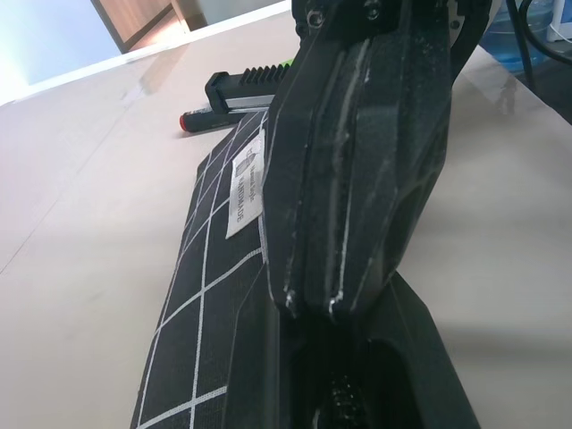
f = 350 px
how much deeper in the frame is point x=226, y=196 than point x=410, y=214 4.3 inches
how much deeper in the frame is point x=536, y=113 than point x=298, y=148 6.3 inches
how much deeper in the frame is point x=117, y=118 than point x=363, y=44 15.4 inches
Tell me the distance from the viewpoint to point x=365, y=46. 3.0 inches
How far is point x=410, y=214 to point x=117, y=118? 19.4 inches
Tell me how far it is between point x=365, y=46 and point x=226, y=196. 4.3 inches
